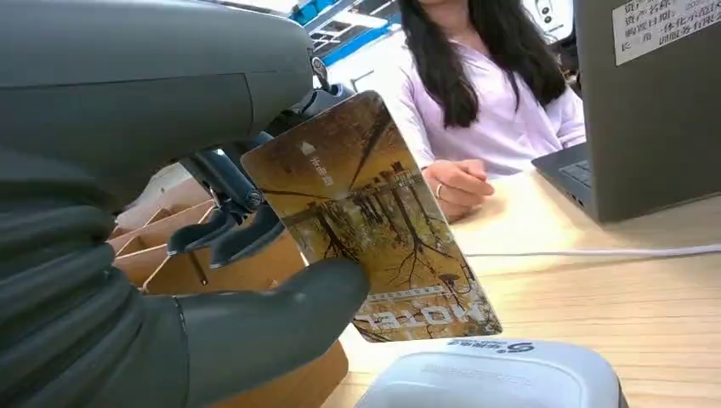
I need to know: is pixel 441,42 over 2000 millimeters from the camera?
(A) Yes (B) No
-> B
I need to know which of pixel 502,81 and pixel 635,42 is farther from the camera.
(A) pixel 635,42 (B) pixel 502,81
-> B
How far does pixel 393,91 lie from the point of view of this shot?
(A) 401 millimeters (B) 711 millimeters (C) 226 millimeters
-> B
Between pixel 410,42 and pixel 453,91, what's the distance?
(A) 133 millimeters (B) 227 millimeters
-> A
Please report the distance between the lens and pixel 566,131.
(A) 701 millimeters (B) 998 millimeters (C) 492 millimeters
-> A
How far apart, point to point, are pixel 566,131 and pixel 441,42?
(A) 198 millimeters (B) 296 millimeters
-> B
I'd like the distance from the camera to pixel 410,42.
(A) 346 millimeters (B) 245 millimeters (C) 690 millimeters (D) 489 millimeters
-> C
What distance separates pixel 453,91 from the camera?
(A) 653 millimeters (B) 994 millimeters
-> A
